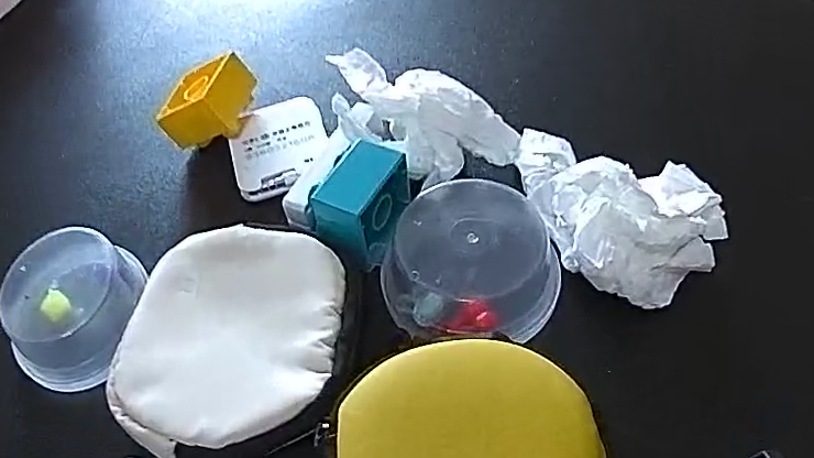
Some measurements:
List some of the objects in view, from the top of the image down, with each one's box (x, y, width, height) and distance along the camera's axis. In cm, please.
1. crumpled white tissue: [327, 48, 193, 140], 24.0 cm
2. yellow toy block: [155, 52, 101, 96], 24.9 cm
3. white label card: [229, 97, 98, 104], 26.3 cm
4. crumpled white tissue: [516, 129, 212, 180], 21.2 cm
5. teal toy block: [307, 141, 103, 129], 21.1 cm
6. clear plastic cup: [382, 179, 180, 165], 21.0 cm

